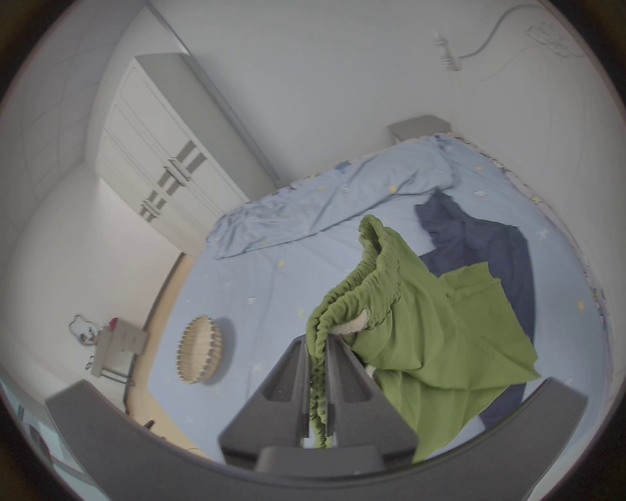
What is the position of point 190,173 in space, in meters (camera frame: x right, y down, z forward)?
(-0.972, -0.618, 1.094)

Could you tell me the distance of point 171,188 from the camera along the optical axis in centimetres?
120.0

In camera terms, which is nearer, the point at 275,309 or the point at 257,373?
the point at 257,373

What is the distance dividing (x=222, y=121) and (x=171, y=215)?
3.580 feet

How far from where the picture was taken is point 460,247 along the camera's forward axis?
1.151 feet

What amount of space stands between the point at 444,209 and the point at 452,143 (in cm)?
55.6

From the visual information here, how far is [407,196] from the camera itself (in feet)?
1.89

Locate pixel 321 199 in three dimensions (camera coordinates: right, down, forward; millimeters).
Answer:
(40, -224, 721)

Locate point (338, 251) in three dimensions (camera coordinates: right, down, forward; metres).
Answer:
(0.092, 0.004, 0.575)

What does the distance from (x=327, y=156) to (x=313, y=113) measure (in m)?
0.40

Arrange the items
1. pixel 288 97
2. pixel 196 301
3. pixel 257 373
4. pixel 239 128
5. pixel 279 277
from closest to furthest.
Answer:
1. pixel 257 373
2. pixel 279 277
3. pixel 196 301
4. pixel 288 97
5. pixel 239 128

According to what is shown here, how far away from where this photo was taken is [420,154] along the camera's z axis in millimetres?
580

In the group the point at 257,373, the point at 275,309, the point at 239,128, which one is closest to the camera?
the point at 257,373

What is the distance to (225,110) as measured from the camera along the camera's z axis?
110.9 centimetres

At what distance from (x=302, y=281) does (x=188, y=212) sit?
1549 millimetres

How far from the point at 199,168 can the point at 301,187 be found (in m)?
0.88

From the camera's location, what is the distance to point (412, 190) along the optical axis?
1.826 feet

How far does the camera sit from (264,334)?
50.6cm

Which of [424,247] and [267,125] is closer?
[424,247]

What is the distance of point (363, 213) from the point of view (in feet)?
2.07

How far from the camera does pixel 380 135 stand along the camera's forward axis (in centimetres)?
122.4

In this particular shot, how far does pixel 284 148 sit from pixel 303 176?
0.33m

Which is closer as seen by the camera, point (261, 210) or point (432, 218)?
point (432, 218)
